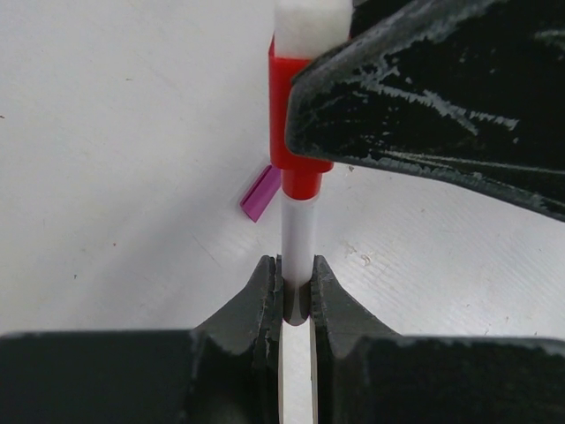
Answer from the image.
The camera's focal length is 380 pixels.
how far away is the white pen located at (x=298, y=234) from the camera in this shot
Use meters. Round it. The camera is 0.11 meters from the white pen located at (x=298, y=234).
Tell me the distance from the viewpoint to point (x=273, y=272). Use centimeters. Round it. Somewhere near 12 centimeters.
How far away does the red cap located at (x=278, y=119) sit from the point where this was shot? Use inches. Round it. About 3 inches from the camera.
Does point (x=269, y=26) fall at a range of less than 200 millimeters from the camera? No.
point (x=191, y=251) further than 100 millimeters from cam Yes.
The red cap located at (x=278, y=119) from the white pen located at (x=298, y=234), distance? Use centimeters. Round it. I'd say 4 centimeters.
